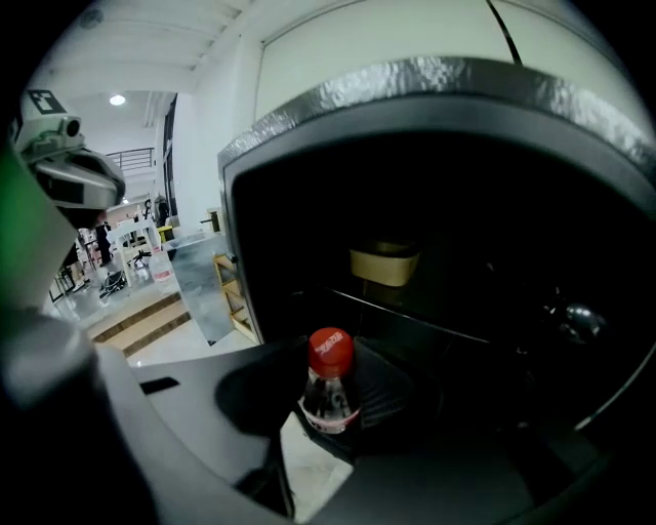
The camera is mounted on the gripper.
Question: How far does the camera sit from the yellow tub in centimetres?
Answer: 21.6

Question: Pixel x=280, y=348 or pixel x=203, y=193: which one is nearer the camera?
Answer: pixel x=280, y=348

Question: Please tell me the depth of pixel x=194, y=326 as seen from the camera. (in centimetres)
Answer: 119.9

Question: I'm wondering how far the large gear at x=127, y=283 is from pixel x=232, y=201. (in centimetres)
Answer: not in frame

